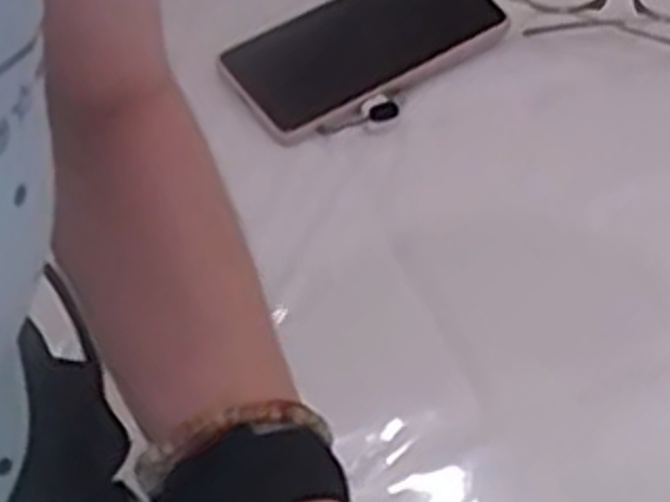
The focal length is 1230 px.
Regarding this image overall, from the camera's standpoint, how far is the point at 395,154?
0.710m

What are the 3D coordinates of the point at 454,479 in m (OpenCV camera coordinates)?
(0.057, 0.110, 0.587)

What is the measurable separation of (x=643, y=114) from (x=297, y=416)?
45.2 cm

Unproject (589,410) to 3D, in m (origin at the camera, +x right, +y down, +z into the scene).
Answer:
(0.123, 0.078, 0.591)

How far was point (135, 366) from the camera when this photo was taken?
383 millimetres

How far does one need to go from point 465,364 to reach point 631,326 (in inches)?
3.47

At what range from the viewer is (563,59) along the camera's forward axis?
768mm

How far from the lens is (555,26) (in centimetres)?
77.9

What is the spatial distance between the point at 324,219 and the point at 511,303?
115mm

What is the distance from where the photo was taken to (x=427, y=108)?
728mm

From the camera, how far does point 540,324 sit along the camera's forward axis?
0.623 m

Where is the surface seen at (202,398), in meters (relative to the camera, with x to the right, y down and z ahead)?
(-0.038, 0.043, 0.371)

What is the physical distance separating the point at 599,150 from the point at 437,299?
14.9 centimetres

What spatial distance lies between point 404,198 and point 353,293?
0.245 ft

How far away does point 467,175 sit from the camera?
2.284 feet

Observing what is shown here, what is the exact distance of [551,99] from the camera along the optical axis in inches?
29.29

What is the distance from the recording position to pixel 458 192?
68.9 cm
